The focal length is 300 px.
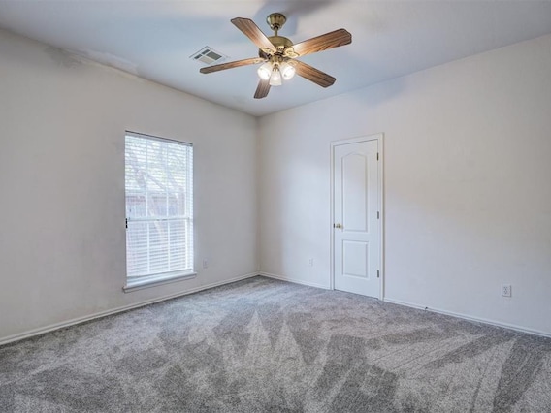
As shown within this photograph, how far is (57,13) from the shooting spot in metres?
2.44

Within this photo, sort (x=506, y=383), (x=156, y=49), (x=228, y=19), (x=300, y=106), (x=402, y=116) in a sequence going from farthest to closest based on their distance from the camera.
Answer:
(x=300, y=106) > (x=402, y=116) > (x=156, y=49) > (x=228, y=19) > (x=506, y=383)

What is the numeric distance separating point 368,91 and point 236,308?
325cm

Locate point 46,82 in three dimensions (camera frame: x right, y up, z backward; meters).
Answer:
(-2.27, 1.22, -2.92)

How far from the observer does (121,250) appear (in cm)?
348

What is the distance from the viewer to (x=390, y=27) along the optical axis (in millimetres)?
2677

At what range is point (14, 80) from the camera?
272 centimetres

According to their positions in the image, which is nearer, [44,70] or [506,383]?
[506,383]

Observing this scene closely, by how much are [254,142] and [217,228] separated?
1670mm

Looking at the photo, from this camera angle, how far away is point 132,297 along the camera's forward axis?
3.58 metres

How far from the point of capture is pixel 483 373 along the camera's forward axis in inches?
87.3

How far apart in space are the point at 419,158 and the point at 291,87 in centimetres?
186

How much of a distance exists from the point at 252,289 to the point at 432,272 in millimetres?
2368

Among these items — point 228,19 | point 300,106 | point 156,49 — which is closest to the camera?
point 228,19

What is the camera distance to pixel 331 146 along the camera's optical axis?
14.3ft

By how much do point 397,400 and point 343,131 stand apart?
10.8ft

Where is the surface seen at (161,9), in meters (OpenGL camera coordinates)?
(-0.92, 1.59, -2.39)

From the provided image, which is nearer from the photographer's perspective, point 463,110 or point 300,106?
point 463,110

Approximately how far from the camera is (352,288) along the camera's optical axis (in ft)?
13.8

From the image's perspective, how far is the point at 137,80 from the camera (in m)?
3.62

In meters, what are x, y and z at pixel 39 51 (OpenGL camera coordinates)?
(-2.30, 1.51, -2.87)

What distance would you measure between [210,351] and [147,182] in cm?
224

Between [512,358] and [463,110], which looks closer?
[512,358]
